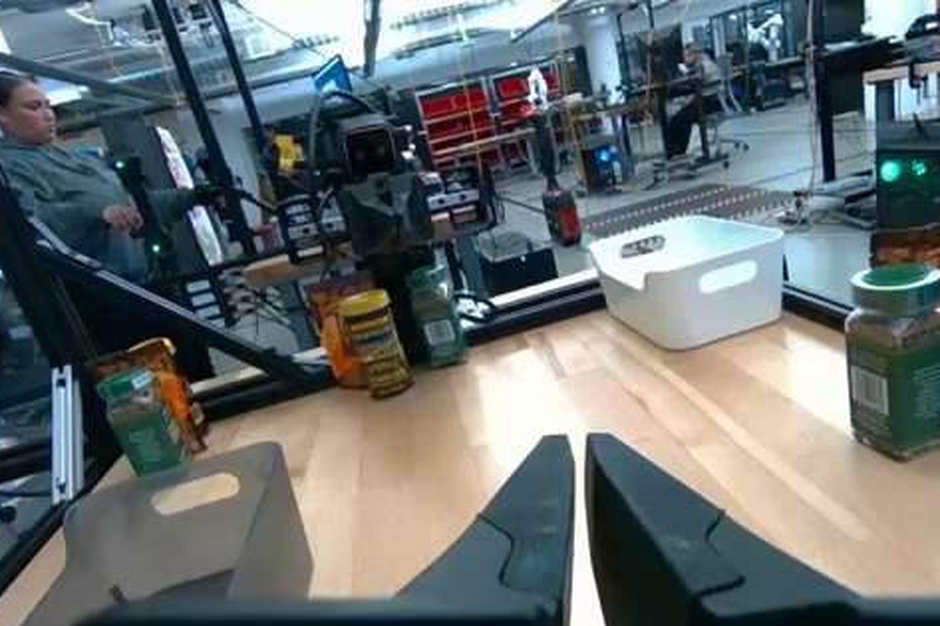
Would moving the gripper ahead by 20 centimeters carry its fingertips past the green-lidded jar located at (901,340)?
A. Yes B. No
B
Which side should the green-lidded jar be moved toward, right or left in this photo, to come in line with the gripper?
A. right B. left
B
